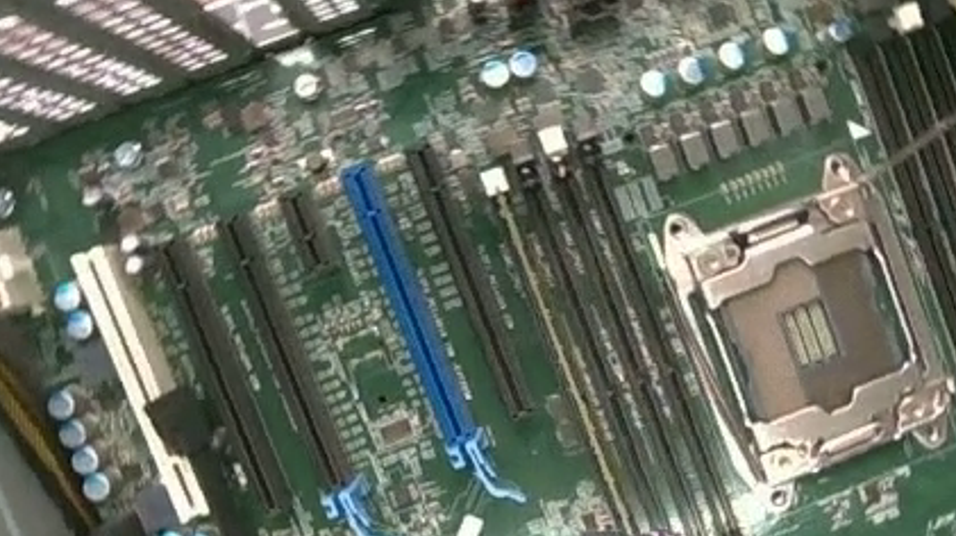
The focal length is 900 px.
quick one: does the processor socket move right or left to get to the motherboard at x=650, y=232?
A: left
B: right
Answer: A: left
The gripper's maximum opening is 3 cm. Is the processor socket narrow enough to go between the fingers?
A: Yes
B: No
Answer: B: No
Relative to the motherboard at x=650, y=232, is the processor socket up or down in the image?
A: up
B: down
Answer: B: down
